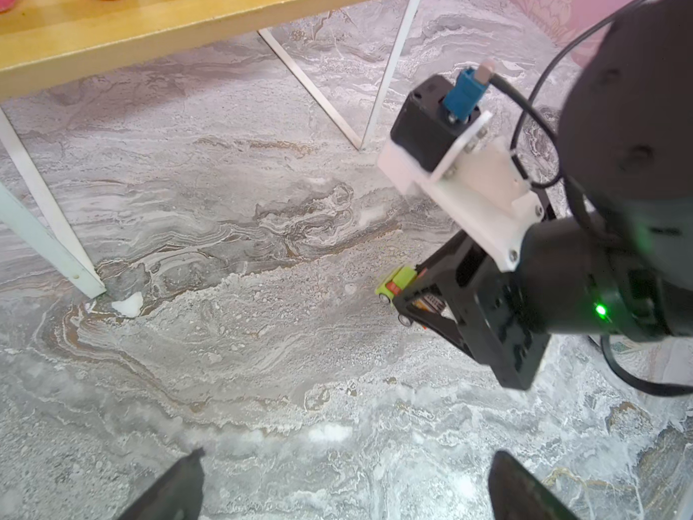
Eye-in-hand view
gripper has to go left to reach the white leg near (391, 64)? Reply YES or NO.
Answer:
NO.
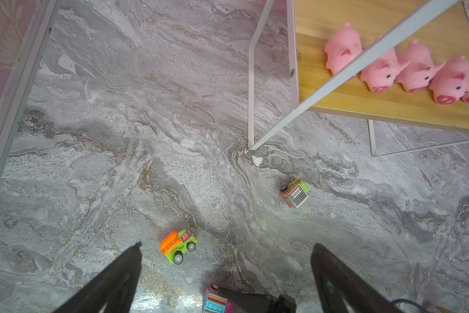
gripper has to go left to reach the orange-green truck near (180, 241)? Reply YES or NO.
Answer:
YES.
